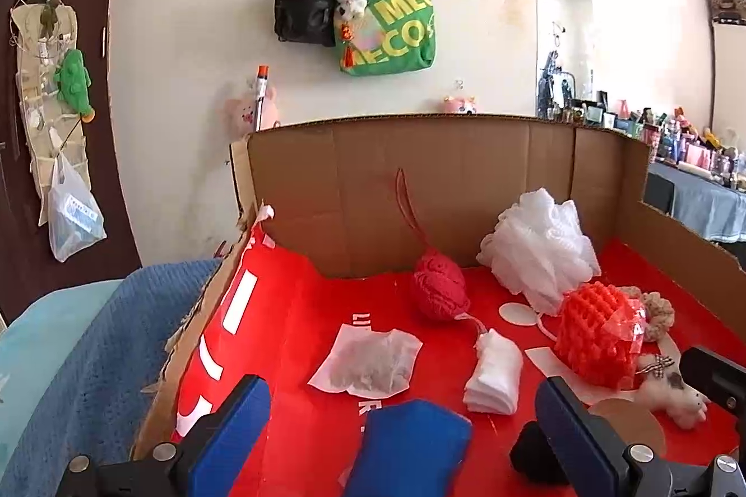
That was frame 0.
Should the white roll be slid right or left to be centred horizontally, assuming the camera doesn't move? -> left
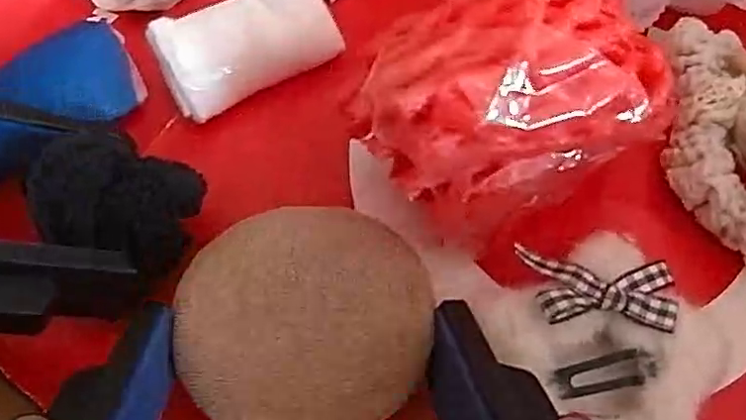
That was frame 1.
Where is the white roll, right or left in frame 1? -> left
